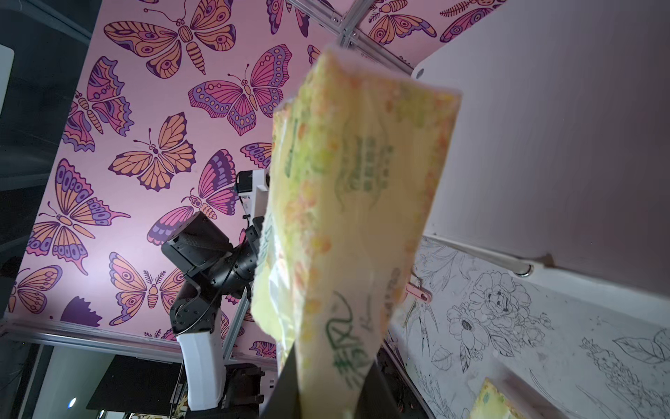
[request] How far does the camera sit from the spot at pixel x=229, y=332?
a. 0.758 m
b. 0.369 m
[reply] a
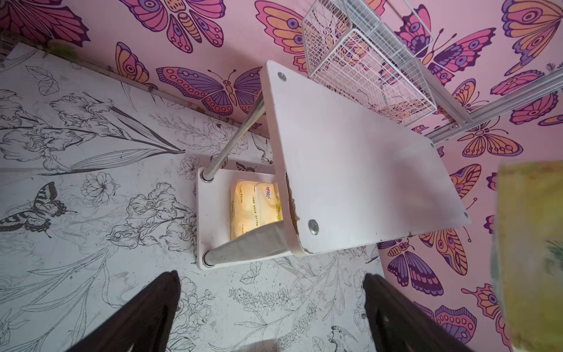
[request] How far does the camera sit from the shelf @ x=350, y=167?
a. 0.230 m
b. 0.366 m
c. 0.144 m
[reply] a
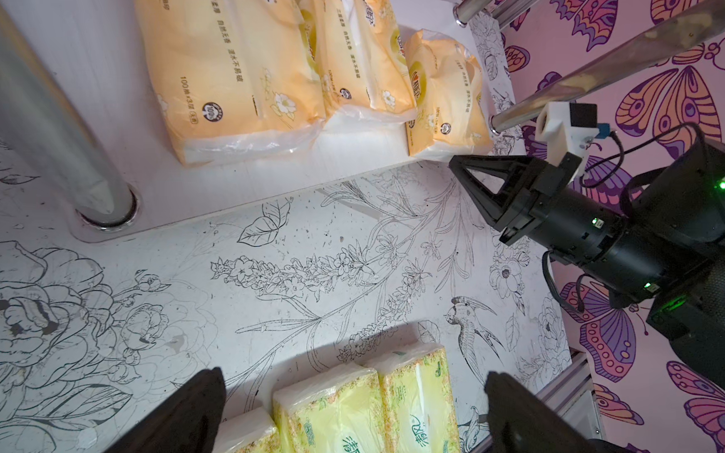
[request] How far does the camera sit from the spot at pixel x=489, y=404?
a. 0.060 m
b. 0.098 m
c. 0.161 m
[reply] b
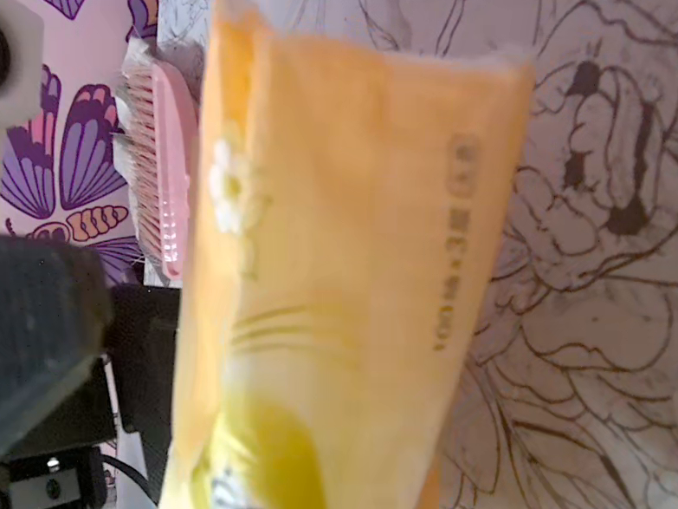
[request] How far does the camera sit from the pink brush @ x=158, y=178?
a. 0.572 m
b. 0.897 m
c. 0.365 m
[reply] c
